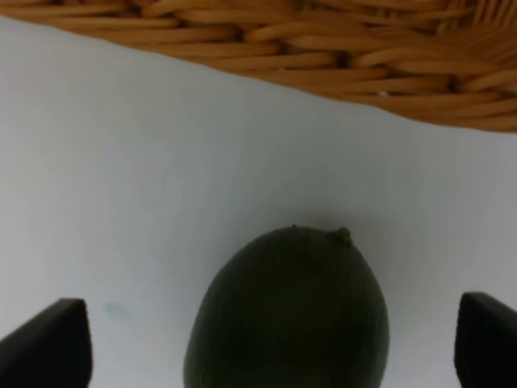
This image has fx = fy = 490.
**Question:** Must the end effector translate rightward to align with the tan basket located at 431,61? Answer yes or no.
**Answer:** yes

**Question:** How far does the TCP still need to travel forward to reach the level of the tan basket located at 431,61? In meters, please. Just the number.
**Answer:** 0.068

